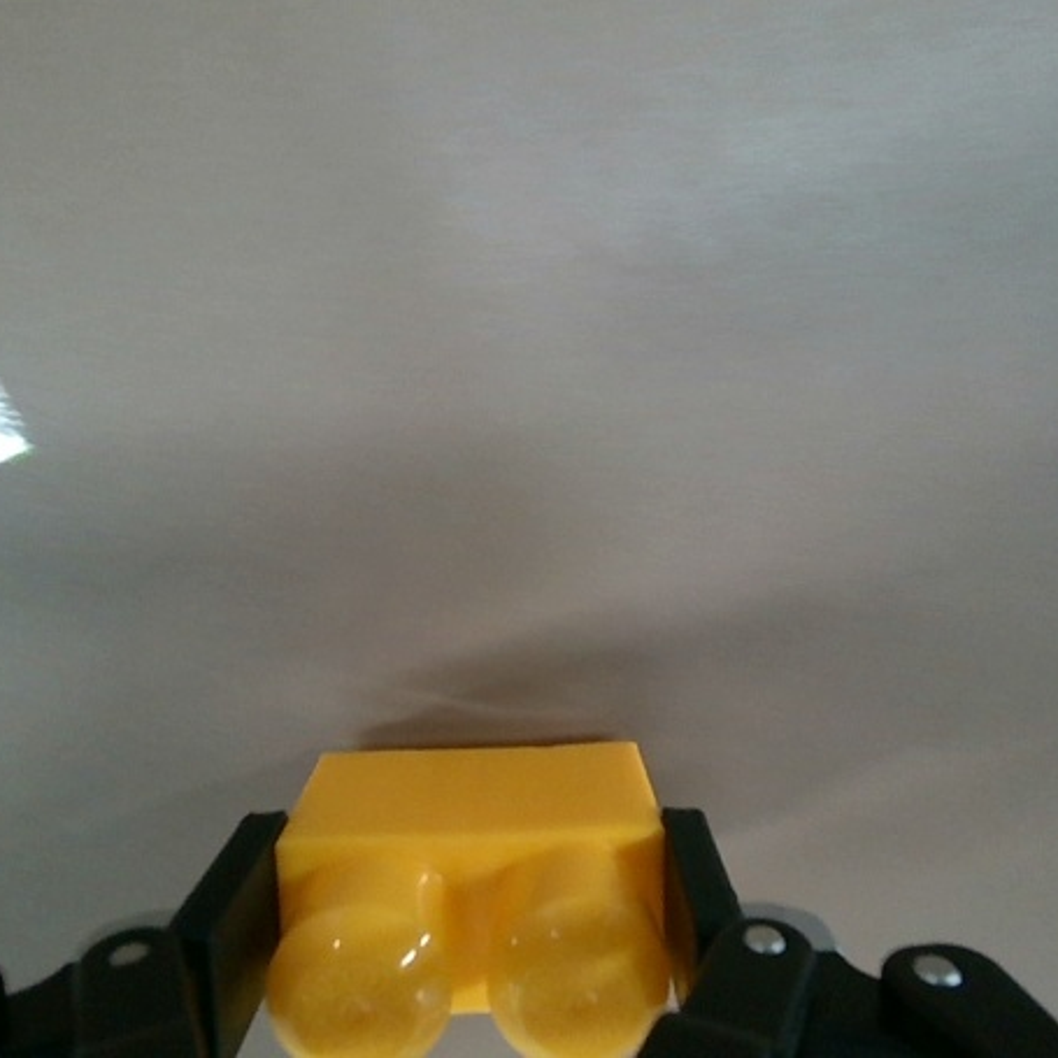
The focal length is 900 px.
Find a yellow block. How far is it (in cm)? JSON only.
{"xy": [449, 877], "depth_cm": 14.0}
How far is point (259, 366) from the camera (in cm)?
16.8
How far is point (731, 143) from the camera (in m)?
0.168
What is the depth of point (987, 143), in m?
0.172
